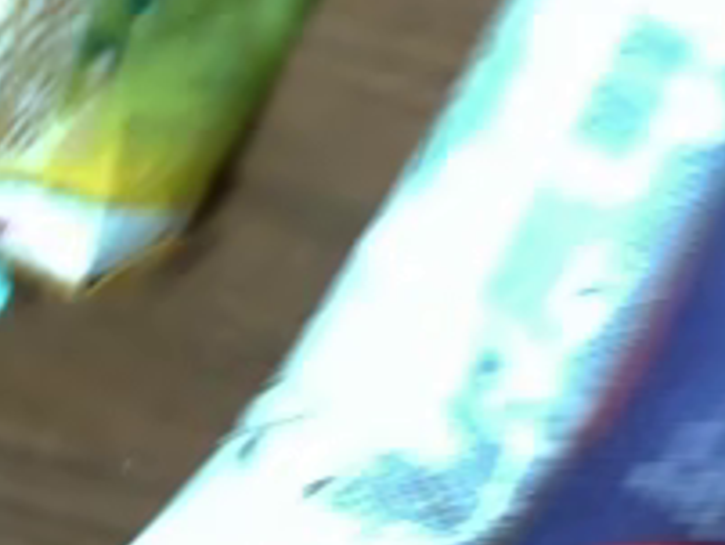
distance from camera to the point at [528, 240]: 20.4 cm
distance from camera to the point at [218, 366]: 29.8 cm
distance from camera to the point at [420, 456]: 22.7 cm
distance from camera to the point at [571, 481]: 19.2 cm
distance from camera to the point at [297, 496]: 23.5 cm
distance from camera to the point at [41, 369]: 33.2 cm
